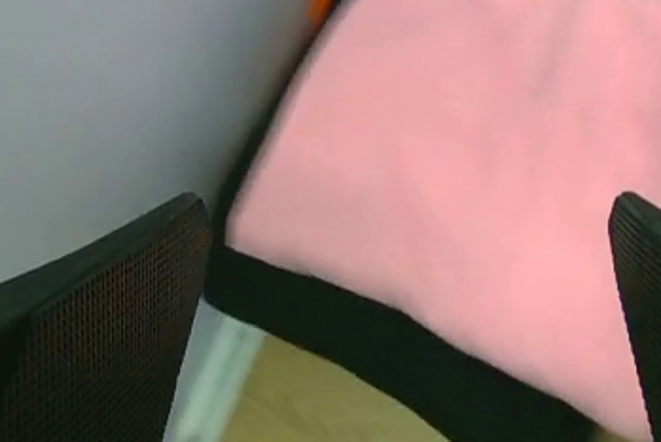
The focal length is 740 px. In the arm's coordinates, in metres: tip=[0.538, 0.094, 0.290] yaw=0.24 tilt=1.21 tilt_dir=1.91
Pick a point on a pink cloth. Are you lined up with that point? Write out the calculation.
Pink cloth: at (483, 97)
Where the gripper would land if lowered straight down: (526, 294)
Error right in the image ≈ -0.018 m
Error up in the image ≈ 0.095 m
Image right, in the arm's axes = (cos(yaw), sin(yaw)) = (cos(0.24), sin(0.24)) = (0.971, 0.238)
Image up, in the arm's axes = (-sin(yaw), cos(yaw)) = (-0.238, 0.971)
Move = error right * image right + error up * image up = -0.018 * (0.971, 0.238) + 0.095 * (-0.238, 0.971) = (-0.040, 0.088) m
Target = tip + move = (0.538, 0.094) + (-0.040, 0.088) = (0.498, 0.182) m
Length of the move = sqrt((-0.040)^2 + 0.088^2) = 0.097 m
Lined up (within 0.02 m)? 0.097 >= 0.02, so no
